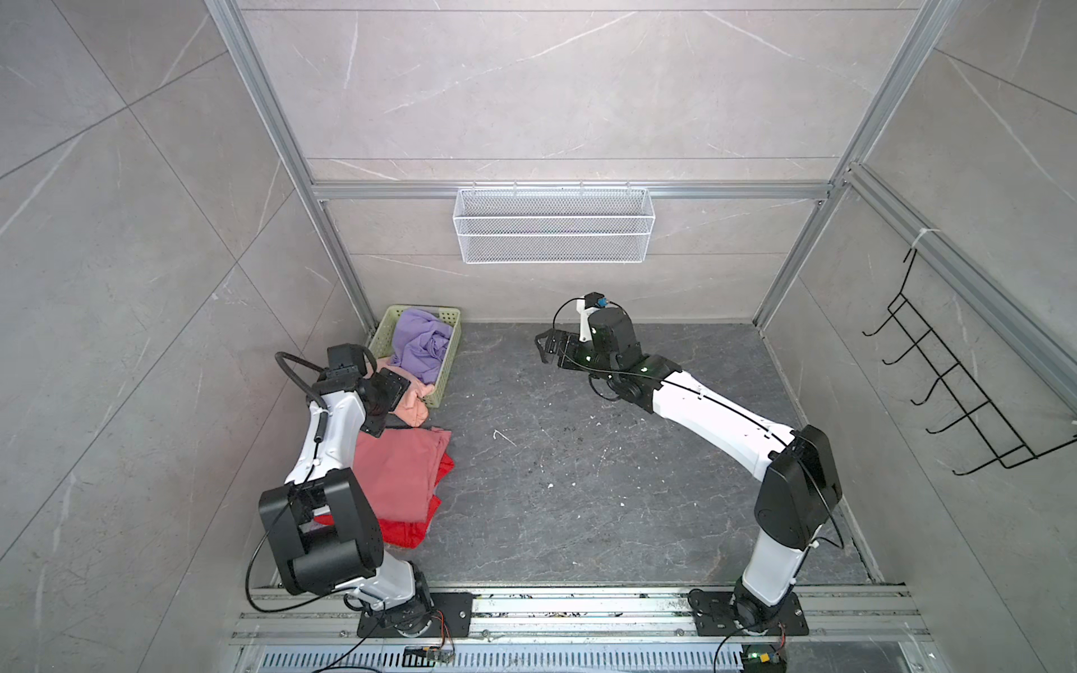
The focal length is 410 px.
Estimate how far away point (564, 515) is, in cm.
87.0
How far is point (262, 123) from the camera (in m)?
0.80
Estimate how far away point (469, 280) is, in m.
1.15
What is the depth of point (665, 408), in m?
0.59
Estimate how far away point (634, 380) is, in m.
0.62
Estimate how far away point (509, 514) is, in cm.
87.0
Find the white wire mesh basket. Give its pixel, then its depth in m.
(494, 230), 0.953 m
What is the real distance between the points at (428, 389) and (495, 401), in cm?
17.9
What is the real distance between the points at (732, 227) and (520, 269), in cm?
54.8
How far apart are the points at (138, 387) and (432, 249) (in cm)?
65.5
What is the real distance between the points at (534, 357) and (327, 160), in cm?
66.8
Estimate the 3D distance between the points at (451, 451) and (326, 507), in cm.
49.7
